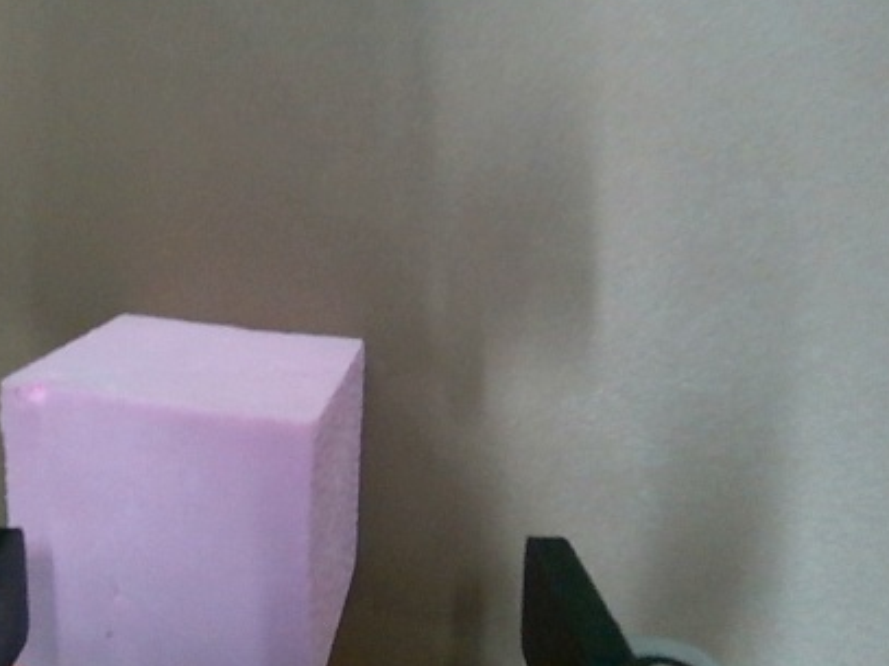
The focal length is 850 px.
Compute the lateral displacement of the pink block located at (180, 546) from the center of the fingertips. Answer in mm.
17 mm left
